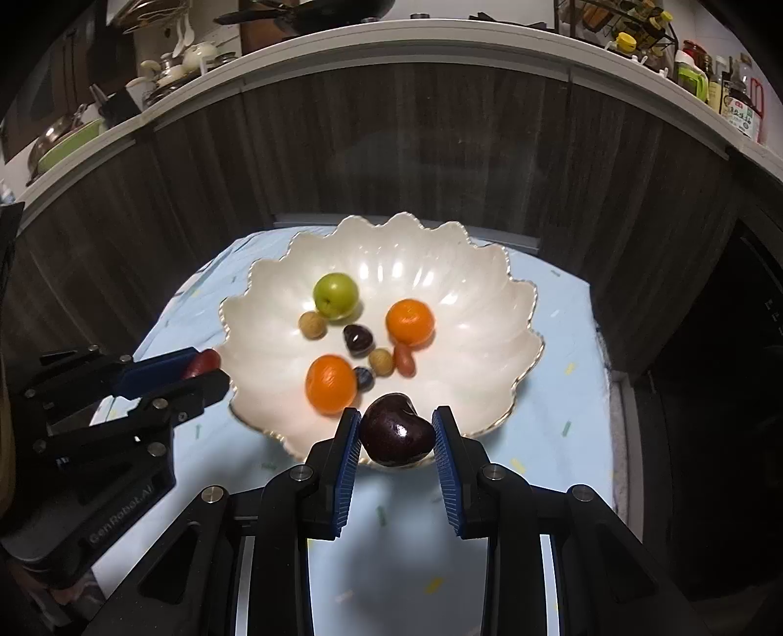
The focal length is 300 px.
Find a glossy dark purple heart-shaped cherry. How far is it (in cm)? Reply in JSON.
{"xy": [397, 430], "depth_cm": 10.5}
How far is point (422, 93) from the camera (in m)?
0.36
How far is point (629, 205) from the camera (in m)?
0.38
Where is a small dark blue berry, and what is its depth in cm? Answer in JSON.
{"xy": [364, 378], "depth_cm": 25.6}
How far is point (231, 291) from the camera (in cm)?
36.7
